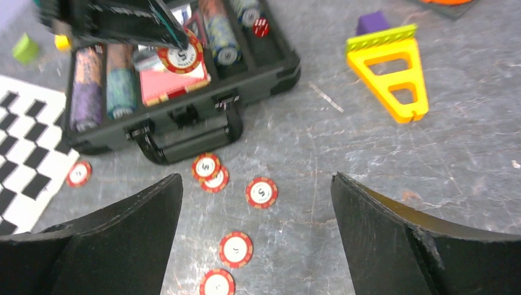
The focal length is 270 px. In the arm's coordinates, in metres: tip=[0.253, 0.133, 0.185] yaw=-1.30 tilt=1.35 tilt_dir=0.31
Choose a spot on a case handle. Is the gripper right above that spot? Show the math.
Case handle: pixel (212, 139)
Going straight down, the gripper lands at: (282, 230)
Gap right in the image ≈ -0.087 m
Gap up in the image ≈ 0.116 m
Image right, in the arm's axes = (cos(yaw), sin(yaw)) = (cos(-1.30), sin(-1.30)) = (0.267, -0.964)
Image up, in the arm's axes = (-sin(yaw), cos(yaw)) = (0.964, 0.267)
Move = gap right × image right + gap up × image up = -0.087 × (0.267, -0.964) + 0.116 × (0.964, 0.267) = (0.089, 0.115) m
New position = tip + move = (0.253, 0.133) + (0.089, 0.115) = (0.342, 0.248) m
Distance to move = √(0.089² + 0.115²) = 0.145 m
Lined up (within 0.02 m)? 0.145 ≥ 0.02, so no
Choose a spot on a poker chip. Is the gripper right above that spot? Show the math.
Poker chip: pixel (236, 247)
Going straight down, the gripper lands at: (282, 230)
Gap right in the image ≈ -0.054 m
Gap up in the image ≈ -0.018 m
Image right, in the arm's axes = (cos(yaw), sin(yaw)) = (cos(-1.30), sin(-1.30)) = (0.267, -0.964)
Image up, in the arm's axes = (-sin(yaw), cos(yaw)) = (0.964, 0.267)
Move = gap right × image right + gap up × image up = -0.054 × (0.267, -0.964) + (-0.018) × (0.964, 0.267) = (-0.032, 0.047) m
New position = tip + move = (0.253, 0.133) + (-0.032, 0.047) = (0.221, 0.180) m
Distance to move = √((-0.032)² + 0.047²) = 0.057 m
Lined up (within 0.02 m)? 0.057 ≥ 0.02, so no
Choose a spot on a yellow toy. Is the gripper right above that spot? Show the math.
Yellow toy: pixel (387, 45)
Going straight down, the gripper lands at: (282, 230)
Gap right in the image ≈ 0.164 m
Gap up in the image ≈ 0.249 m
Image right, in the arm's axes = (cos(yaw), sin(yaw)) = (cos(-1.30), sin(-1.30)) = (0.267, -0.964)
Image up, in the arm's axes = (-sin(yaw), cos(yaw)) = (0.964, 0.267)
Move = gap right × image right + gap up × image up = 0.164 × (0.267, -0.964) + 0.249 × (0.964, 0.267) = (0.284, -0.092) m
New position = tip + move = (0.253, 0.133) + (0.284, -0.092) = (0.537, 0.041) m
Distance to move = √(0.284² + (-0.092)²) = 0.299 m
Lined up (within 0.02 m)? 0.299 ≥ 0.02, so no
